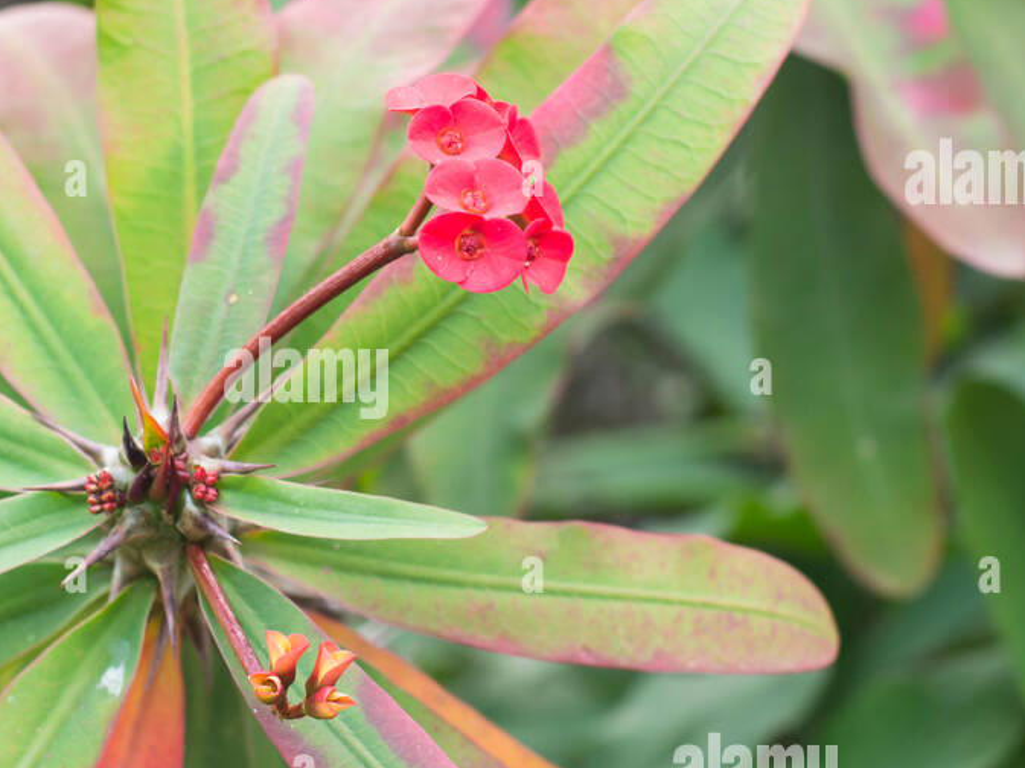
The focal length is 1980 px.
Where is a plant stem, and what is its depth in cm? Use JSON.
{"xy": [305, 313], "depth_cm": 31.5}
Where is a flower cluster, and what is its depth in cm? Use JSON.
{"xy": [483, 188], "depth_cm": 29.8}
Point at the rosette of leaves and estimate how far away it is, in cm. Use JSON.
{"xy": [121, 506], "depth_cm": 32.7}
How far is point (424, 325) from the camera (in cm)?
34.3
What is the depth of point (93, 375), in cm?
35.2
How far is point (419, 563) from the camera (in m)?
0.35
